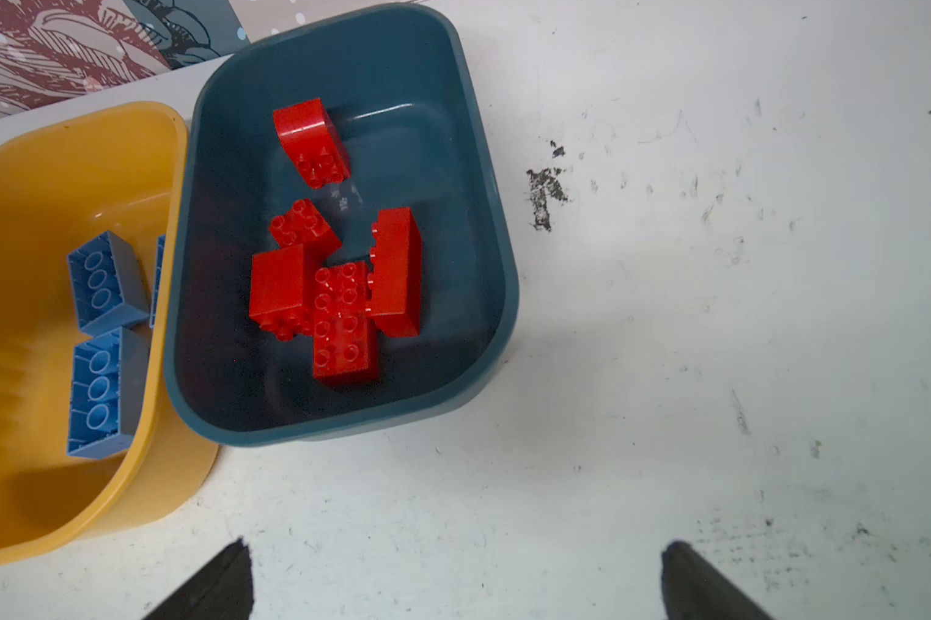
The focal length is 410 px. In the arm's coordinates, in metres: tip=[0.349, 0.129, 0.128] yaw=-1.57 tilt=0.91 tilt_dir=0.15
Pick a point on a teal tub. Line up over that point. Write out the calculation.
Teal tub: pixel (418, 82)
Going straight down, the gripper lands at: (499, 542)
Offset right in the picture ~ -0.039 m
Offset up in the picture ~ 0.271 m
Picture right, in the arm's axes = (cos(yaw), sin(yaw)) = (cos(-1.57), sin(-1.57)) = (0.001, -1.000)
Picture up, in the arm's axes = (-sin(yaw), cos(yaw)) = (1.000, 0.001)
Move = offset right * picture right + offset up * picture up = -0.039 * (0.001, -1.000) + 0.271 * (1.000, 0.001) = (0.271, 0.039) m
Goal = tip + move = (0.349, 0.129) + (0.271, 0.039) = (0.620, 0.168) m
Distance to move = sqrt(0.271**2 + 0.039**2) = 0.274 m
Lined up before the move (within 0.02 m)? 0.274 >= 0.02, so no
